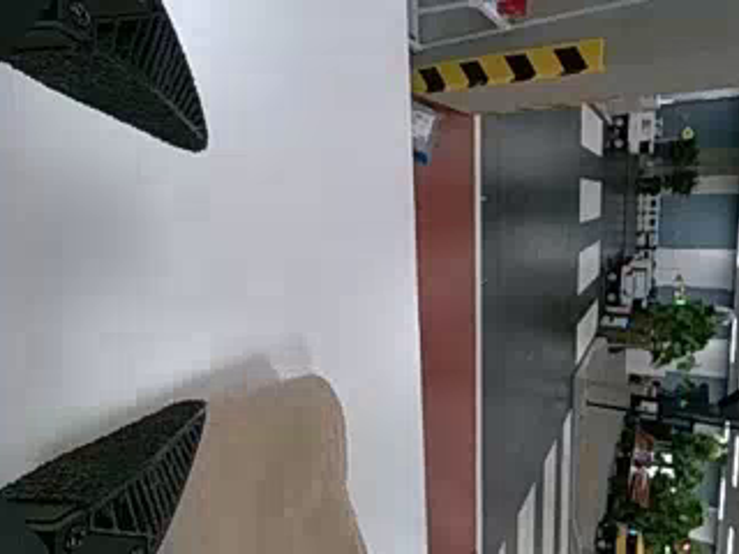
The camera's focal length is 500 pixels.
### The spot at (26,155) is how far from the camera? Don't use digits.
Twenty-two centimetres.

### How far off is the spot at (506,114) from whoever took this picture? Don't use digits.
Three hundred forty-three centimetres.

### Please determine how far apart the spot at (26,155) and the spot at (569,382) are. Don't use digits.
Six hundred twenty-five centimetres.

### how far is it the spot at (583,264) to the spot at (479,356)
Don't use digits.
Three hundred eighty-eight centimetres.

